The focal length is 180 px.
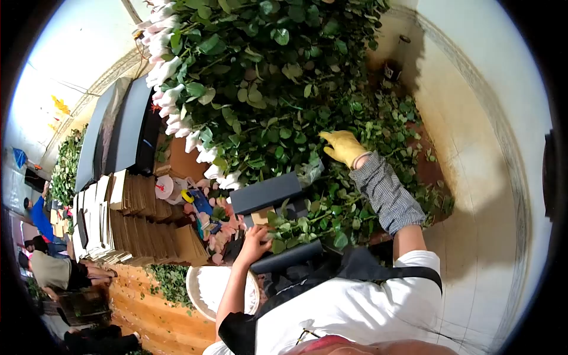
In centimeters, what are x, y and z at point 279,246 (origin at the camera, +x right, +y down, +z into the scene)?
(-0.4, 20.9, 51.1)

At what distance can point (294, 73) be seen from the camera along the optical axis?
1.615ft

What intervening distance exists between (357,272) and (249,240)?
34.3 cm

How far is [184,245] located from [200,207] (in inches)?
6.92

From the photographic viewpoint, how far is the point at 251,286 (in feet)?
3.54

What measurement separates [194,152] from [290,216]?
457 mm

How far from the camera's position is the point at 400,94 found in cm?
84.4

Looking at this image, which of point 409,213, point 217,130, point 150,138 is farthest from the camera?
point 150,138

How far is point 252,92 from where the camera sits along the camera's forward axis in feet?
1.56

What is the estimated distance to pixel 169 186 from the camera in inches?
23.43

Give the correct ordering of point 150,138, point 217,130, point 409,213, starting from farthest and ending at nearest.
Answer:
point 150,138
point 217,130
point 409,213

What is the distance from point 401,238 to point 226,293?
46.7 centimetres

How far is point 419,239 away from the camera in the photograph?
0.940 ft

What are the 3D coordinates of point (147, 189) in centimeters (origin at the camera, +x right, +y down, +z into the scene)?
(-50.0, 5.1, 54.8)

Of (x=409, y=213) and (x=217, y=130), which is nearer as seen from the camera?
(x=409, y=213)

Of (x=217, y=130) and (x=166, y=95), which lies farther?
(x=217, y=130)

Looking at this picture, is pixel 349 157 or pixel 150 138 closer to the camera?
pixel 349 157

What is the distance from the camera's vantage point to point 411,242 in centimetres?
28.5

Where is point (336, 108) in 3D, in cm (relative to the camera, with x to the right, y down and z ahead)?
(21.3, -25.6, 63.4)

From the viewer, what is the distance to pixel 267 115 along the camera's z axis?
1.957 ft

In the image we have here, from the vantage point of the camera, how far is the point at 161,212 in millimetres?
589

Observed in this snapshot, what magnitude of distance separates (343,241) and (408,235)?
0.20 meters

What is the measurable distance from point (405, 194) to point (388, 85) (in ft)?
2.78
